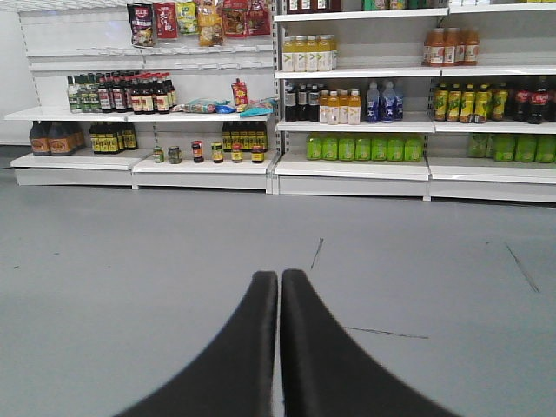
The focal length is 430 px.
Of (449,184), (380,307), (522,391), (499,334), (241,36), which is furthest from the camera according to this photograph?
(241,36)

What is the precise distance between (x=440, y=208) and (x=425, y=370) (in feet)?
3.977

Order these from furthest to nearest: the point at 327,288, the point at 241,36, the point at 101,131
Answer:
the point at 101,131 > the point at 241,36 > the point at 327,288

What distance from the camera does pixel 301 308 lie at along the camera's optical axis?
94mm

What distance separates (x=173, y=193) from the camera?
2.688m

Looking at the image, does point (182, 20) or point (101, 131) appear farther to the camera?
point (101, 131)

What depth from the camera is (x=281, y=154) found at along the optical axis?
286.7 cm

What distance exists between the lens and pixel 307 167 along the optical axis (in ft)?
8.505

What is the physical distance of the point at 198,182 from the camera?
2.685 meters

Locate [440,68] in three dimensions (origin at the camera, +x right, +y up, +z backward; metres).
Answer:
(0.882, 0.677, -2.305)

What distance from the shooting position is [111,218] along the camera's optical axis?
2.393m

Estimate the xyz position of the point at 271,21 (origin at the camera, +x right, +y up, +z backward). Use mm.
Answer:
(-23, 1044, -2591)

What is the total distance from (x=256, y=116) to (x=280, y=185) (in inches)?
16.93

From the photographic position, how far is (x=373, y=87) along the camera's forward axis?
2434 millimetres

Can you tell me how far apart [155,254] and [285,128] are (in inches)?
41.54

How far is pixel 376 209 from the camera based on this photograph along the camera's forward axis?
234.6 centimetres

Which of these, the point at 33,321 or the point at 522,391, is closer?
the point at 522,391

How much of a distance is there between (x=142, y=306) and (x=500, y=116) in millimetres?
2052

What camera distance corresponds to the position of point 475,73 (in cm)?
223.1

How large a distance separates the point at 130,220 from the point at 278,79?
121.6 centimetres

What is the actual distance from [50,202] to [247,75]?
4.749 ft

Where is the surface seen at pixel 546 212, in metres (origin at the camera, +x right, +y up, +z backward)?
(1.392, -0.089, -2.228)

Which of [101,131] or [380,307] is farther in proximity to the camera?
[101,131]
